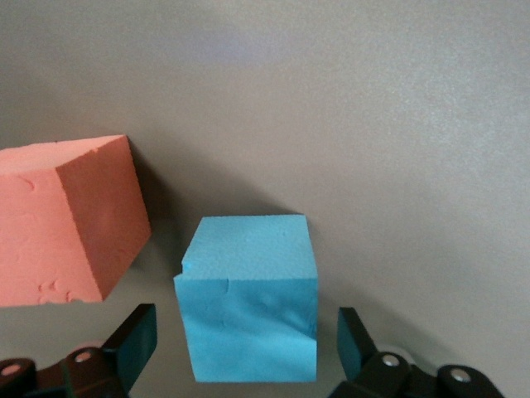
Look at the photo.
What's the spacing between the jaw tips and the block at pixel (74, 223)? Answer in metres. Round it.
0.09 metres
